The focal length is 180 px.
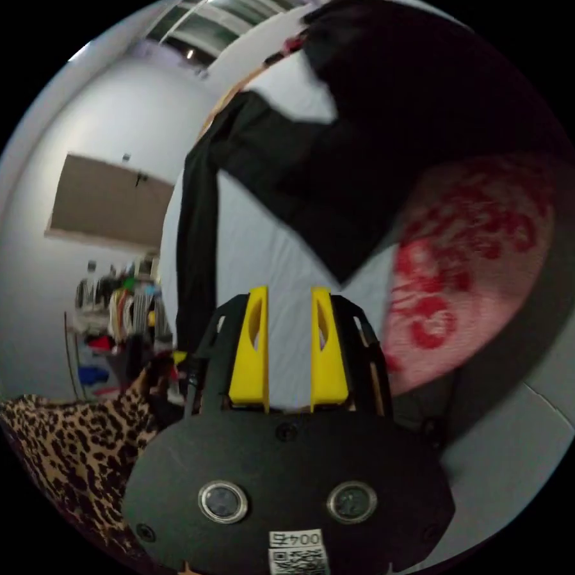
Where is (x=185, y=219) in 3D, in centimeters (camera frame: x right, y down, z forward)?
(-35.9, -24.3, 55.4)

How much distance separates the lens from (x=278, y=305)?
273 mm

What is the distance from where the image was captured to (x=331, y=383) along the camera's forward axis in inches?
2.48

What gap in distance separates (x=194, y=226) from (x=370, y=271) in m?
0.516

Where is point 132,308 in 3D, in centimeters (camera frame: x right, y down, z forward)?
(-149.2, 18.2, 134.3)

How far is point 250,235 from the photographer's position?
1.090 ft

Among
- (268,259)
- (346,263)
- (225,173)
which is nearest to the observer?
(346,263)

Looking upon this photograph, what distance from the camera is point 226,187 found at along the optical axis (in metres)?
0.417

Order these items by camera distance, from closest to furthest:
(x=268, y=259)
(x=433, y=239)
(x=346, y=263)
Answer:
1. (x=433, y=239)
2. (x=346, y=263)
3. (x=268, y=259)

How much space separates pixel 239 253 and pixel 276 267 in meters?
0.106

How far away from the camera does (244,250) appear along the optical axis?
1.112 feet

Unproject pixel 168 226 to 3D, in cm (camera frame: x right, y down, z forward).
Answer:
(-58.6, -30.2, 74.9)

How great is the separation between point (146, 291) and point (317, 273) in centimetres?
195.7

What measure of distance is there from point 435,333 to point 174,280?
2.298 feet

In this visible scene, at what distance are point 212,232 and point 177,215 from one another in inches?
16.31

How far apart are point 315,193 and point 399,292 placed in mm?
178

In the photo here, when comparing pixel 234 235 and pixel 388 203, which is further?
pixel 234 235

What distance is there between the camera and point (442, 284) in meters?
0.145

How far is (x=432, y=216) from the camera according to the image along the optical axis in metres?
0.154

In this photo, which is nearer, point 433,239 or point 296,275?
point 433,239

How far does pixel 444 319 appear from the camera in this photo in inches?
5.51

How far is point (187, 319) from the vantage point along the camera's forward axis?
1.452 ft
